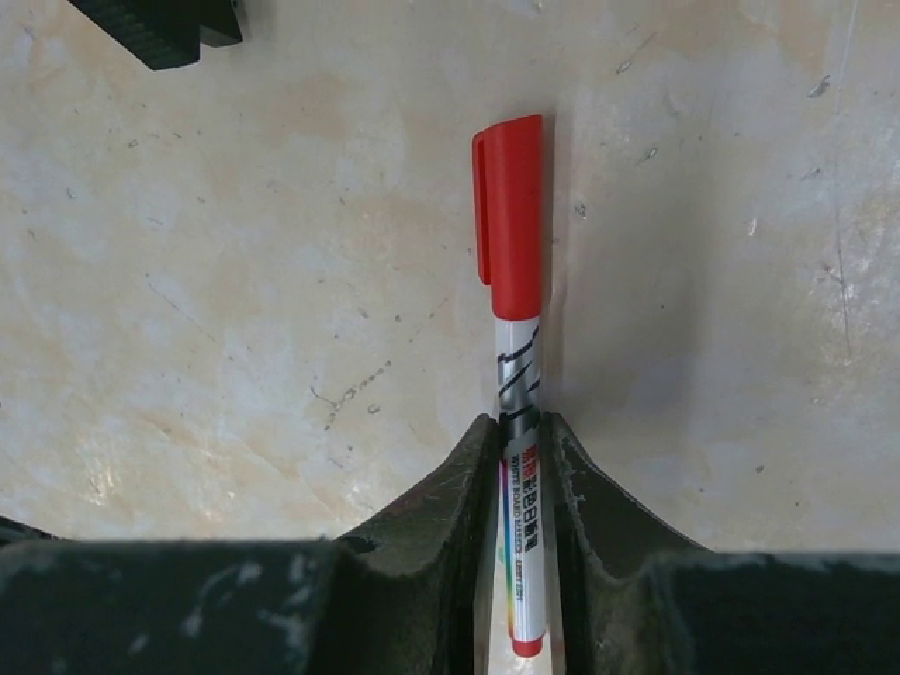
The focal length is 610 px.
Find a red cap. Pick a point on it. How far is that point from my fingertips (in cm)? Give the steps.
Where the fingertips would meet: pixel (522, 425), depth: about 14.9 cm
Red cap: pixel (506, 146), depth: about 12.0 cm
Ahead = object depth - fingertip depth = 12.0 - 14.9 = -2.9 cm
Right of the fingertips: about -0.2 cm
Down from the fingertips: about -5.9 cm
Total distance = sqrt(ahead^2 + right^2 + down^2) = sqrt((-2.9)^2 + (-0.2)^2 + (-5.9)^2) = 6.6 cm
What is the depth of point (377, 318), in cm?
15.4
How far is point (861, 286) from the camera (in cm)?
12.1
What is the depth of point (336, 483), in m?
0.177
